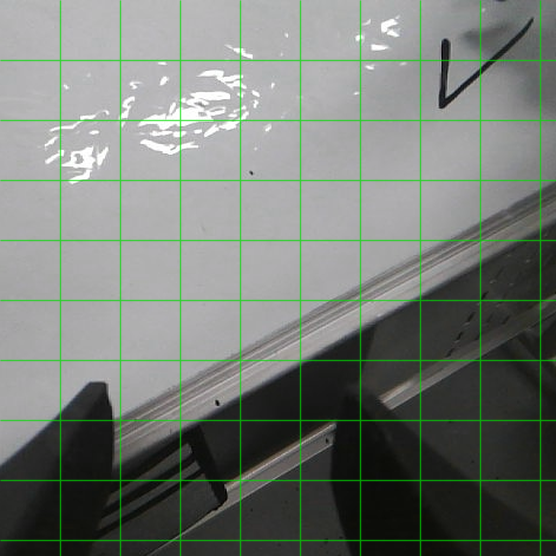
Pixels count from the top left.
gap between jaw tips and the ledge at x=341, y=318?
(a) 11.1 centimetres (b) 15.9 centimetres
b
